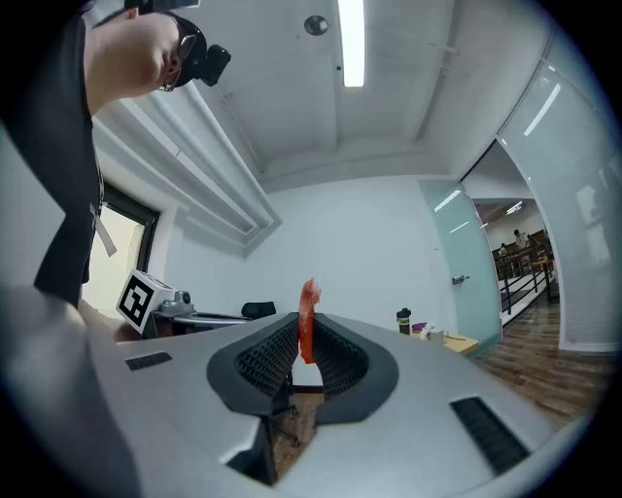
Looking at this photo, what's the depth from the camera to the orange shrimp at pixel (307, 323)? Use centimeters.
10.0
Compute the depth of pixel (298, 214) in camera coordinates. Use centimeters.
181.7
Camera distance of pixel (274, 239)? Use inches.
69.7
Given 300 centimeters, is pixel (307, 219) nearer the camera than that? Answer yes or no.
yes
